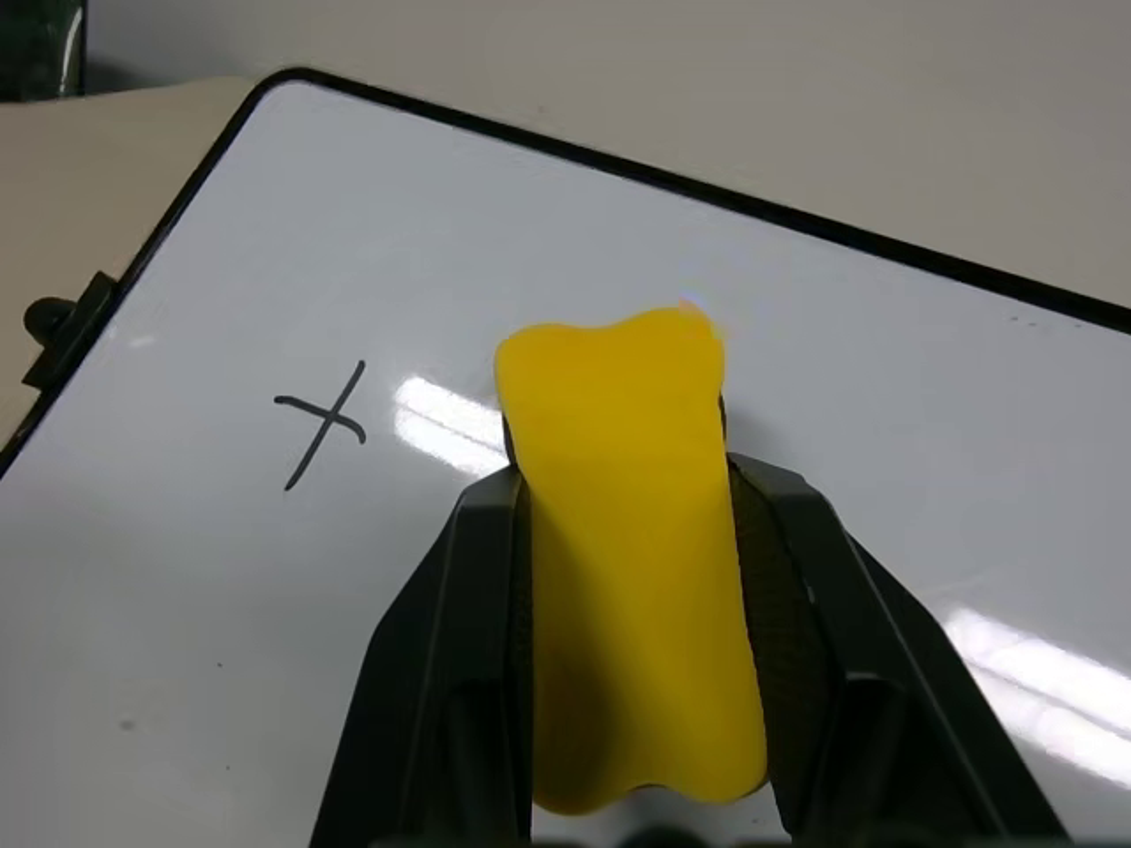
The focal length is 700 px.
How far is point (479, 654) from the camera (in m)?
0.06
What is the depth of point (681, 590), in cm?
9.0
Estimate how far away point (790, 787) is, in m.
0.07
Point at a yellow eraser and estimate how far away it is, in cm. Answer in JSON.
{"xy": [645, 684], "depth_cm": 8.7}
